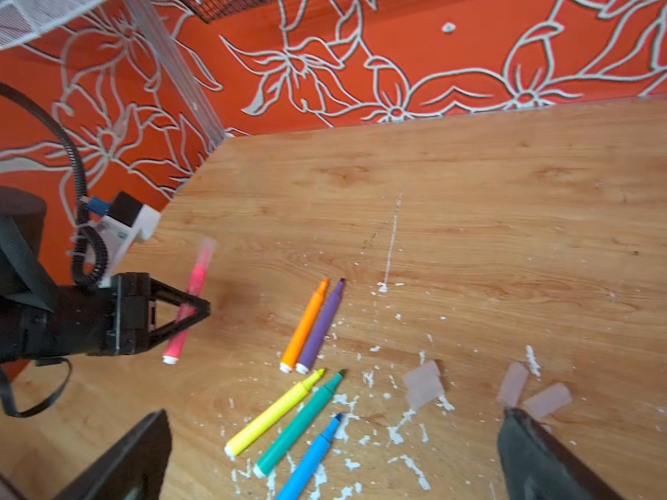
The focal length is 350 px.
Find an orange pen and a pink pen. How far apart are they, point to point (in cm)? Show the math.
Orange pen: at (314, 305), depth ~ 44.6 cm
Pink pen: at (187, 311), depth ~ 39.0 cm
Offset in the image plane ~ 13.9 cm
Depth offset = 44.6 - 39.0 = 5.6 cm
Total distance = sqrt(offset in the image plane**2 + depth offset**2) = sqrt(13.9**2 + 5.6**2) = 15.0 cm
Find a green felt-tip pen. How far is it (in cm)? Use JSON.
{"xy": [304, 418], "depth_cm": 35.5}
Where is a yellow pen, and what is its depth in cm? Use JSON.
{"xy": [242, 440], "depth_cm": 36.0}
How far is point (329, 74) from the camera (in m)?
0.717
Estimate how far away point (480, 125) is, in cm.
59.8
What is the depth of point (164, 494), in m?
0.361
